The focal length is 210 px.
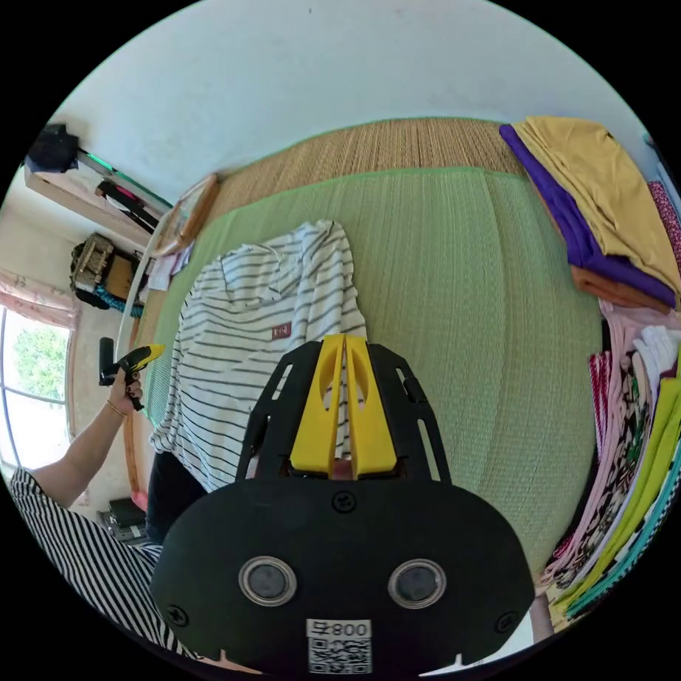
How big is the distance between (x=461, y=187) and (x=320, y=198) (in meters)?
0.272

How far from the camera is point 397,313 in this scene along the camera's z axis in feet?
0.869

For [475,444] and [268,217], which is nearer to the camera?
[475,444]

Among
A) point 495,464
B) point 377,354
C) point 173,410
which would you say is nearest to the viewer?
point 377,354

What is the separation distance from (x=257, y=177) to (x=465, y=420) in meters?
0.780

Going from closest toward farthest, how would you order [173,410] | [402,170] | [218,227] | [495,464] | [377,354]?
[377,354], [495,464], [402,170], [173,410], [218,227]

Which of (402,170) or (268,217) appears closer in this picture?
(402,170)

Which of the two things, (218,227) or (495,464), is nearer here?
(495,464)

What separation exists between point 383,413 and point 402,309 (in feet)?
0.696

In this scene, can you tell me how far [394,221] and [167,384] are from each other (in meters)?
0.703

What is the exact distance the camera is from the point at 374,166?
1.093 feet

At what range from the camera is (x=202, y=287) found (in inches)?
17.36

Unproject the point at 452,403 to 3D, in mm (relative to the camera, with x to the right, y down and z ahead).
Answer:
(130, 74, 214)

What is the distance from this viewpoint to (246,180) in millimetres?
528

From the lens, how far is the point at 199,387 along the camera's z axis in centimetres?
38.6

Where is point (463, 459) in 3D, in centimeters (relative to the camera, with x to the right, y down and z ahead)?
(14.4, 13.9, 19.2)

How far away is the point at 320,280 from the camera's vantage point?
314mm

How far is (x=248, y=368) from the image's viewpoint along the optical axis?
342mm

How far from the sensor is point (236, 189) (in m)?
0.538

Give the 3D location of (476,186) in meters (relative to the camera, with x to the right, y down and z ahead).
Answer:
(0.224, -0.256, 0.241)

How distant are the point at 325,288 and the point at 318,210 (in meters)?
0.189

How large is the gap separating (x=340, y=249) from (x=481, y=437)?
1.080ft

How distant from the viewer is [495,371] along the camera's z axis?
0.199 m
